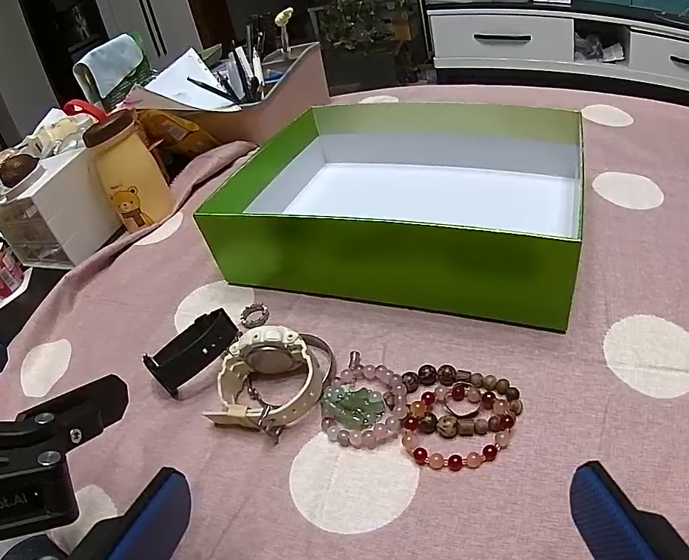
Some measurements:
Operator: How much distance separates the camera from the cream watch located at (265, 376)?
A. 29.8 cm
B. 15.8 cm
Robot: A.
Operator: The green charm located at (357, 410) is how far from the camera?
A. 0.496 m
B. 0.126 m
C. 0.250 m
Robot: C.
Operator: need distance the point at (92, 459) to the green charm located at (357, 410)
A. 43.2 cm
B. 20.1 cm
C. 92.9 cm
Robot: B.
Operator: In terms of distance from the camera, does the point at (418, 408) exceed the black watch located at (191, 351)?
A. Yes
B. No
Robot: B.
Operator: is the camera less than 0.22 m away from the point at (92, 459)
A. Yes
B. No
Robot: B.
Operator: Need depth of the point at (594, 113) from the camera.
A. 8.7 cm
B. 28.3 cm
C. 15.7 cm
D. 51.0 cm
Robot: D.
